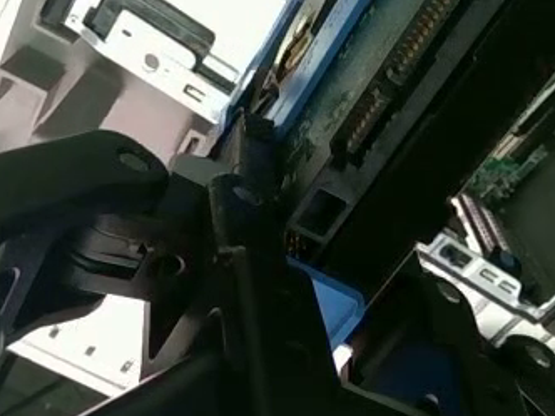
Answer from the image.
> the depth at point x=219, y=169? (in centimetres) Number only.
13.2
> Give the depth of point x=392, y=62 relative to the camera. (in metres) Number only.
0.117
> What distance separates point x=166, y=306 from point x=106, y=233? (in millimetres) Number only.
17
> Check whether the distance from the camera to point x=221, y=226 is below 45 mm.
no
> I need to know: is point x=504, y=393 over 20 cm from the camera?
no
